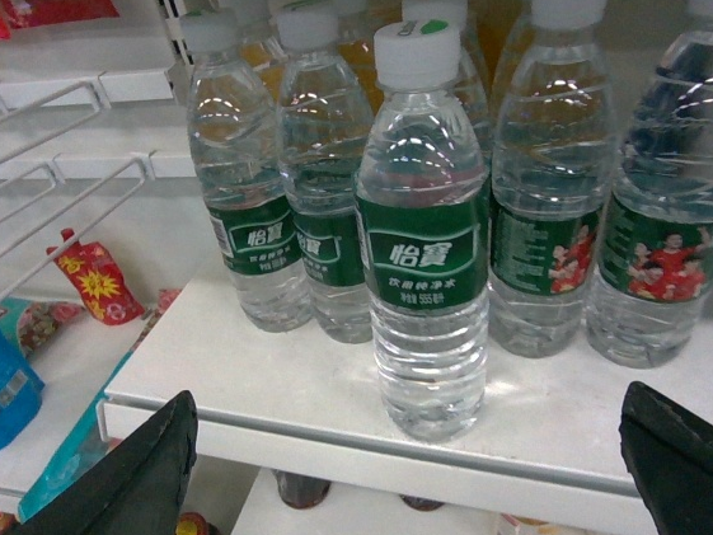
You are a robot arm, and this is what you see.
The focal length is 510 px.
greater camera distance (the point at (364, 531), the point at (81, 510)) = the point at (364, 531)
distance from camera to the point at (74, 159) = 66 centimeters
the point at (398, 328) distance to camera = 25 centimeters
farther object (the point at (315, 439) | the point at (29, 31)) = the point at (29, 31)
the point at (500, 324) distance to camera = 35 centimeters
